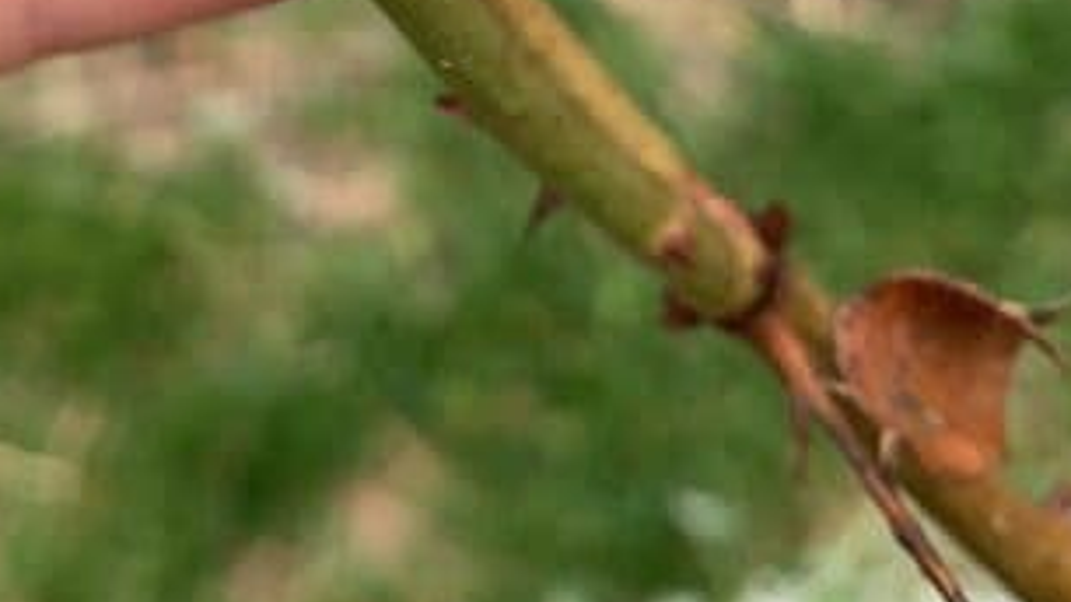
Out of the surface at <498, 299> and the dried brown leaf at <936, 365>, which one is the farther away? the surface at <498, 299>
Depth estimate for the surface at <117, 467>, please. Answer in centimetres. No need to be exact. 45 centimetres
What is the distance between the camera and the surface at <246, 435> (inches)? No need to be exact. 18 inches
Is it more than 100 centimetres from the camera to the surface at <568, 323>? no
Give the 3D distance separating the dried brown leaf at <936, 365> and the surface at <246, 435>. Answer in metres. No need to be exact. 0.21 metres
